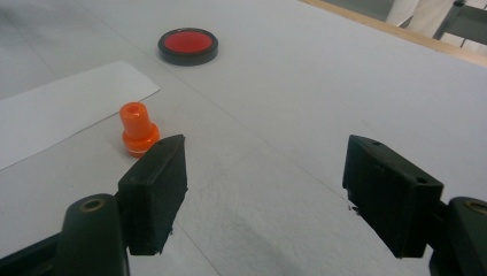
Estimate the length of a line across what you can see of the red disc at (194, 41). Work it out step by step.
Physical size: about 5.4 cm
Edge pixels: (164, 41), (211, 41)
Size in the image = 211 - 164 = 47 px
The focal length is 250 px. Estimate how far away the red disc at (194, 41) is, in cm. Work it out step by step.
Distance from the camera = focal length * physical size / size in the image = 250 * 5.4 / 47 = 28.7 cm
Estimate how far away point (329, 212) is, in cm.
16.6
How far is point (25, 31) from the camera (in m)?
0.31
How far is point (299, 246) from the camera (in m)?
0.15
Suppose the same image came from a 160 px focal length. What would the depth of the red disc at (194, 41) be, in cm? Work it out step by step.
Distance from the camera = focal length * physical size / size in the image = 160 * 5.4 / 47 = 18.4 cm
